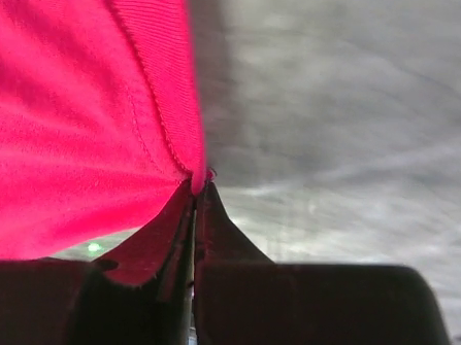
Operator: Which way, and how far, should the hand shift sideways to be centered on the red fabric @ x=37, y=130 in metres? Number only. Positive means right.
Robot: -0.051
